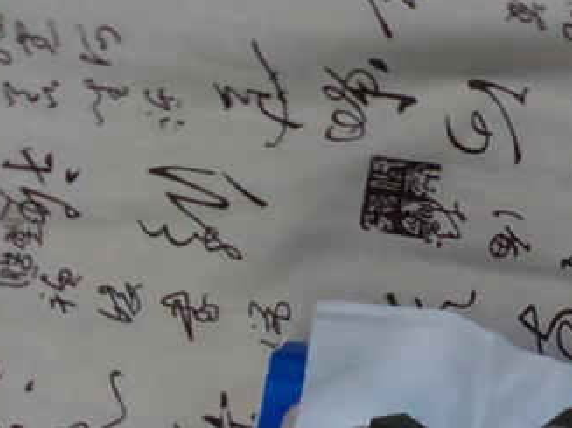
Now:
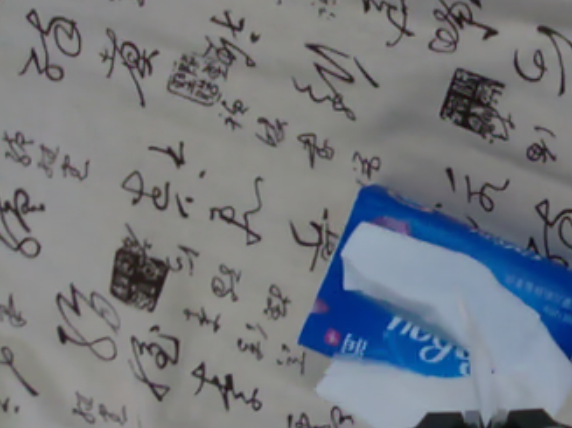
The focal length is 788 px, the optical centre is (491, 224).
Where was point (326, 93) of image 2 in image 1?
[191, 231]
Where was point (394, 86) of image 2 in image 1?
[289, 200]
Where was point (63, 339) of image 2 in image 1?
out of view
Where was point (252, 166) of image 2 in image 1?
[102, 358]
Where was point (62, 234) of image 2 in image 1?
out of view
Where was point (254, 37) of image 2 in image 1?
[71, 176]
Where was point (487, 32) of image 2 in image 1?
[401, 102]
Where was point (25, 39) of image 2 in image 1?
out of view
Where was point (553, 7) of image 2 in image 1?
[485, 51]
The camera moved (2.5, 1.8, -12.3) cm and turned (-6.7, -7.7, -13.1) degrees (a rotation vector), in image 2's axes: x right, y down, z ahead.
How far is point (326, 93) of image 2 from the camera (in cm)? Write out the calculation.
Match in image 1: (191, 231)
Lens distortion: small
Without the rotation = (191, 231) rotated by (6.7, 7.7, 13.1) degrees = (320, 86)
Shift in y = 86 - 93 = -7 px, too small to triangulate
Estimated depth ≈ 44.3 cm
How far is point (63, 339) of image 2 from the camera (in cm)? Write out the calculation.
Match in image 1: out of view, so can't triangulate
Estimated depth ≈ 47.7 cm
